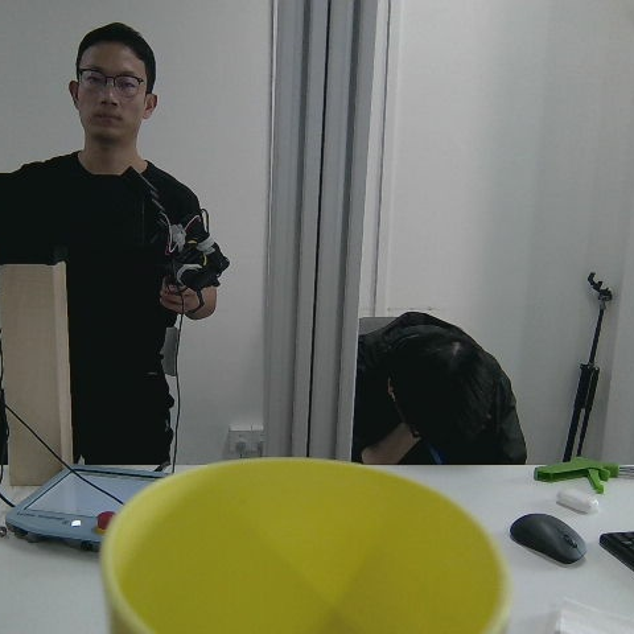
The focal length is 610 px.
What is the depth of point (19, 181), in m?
1.01
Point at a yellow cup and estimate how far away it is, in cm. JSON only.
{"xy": [267, 544], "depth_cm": 14.8}
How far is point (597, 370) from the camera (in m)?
2.42
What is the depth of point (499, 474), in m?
1.17
